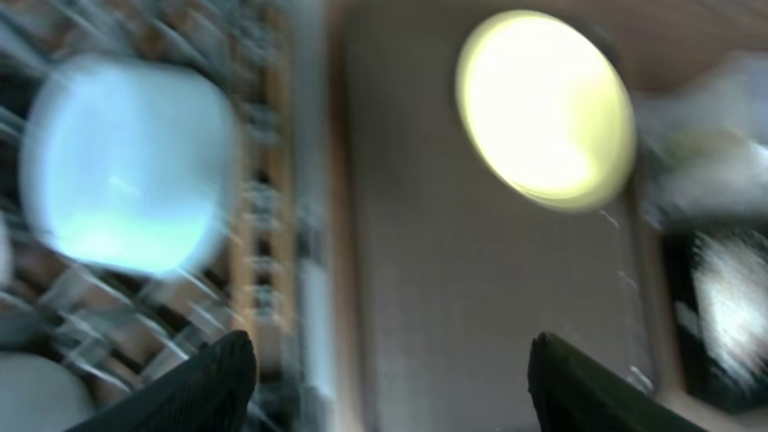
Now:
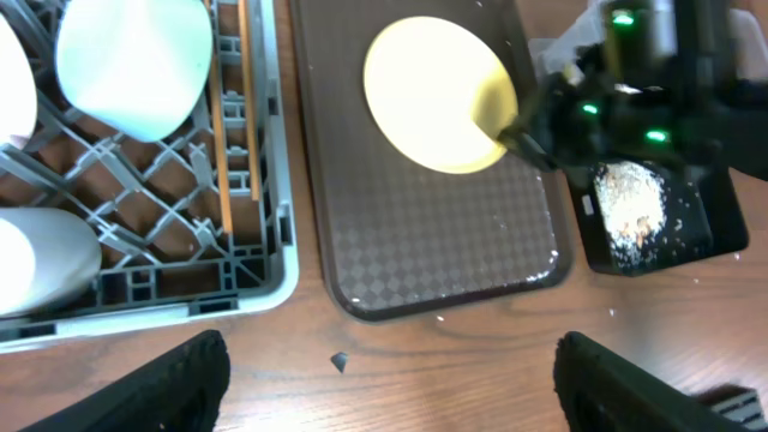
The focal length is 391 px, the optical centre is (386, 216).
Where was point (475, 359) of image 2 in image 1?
out of view
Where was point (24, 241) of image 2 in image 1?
out of view
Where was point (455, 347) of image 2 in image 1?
out of view
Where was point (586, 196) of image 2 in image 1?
[681, 303]
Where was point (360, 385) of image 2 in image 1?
out of view
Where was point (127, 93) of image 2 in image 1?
[109, 237]
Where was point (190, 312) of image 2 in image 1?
out of view
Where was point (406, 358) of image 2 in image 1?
out of view
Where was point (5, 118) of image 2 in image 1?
out of view
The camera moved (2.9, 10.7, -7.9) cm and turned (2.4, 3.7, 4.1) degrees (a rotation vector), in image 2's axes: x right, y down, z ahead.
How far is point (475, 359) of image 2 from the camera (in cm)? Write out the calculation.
Match in image 1: out of view, so can't triangulate
Depth ≈ 40.6 cm
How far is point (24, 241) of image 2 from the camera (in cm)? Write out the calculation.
Match in image 1: out of view, so can't triangulate
Depth ≈ 21.2 cm
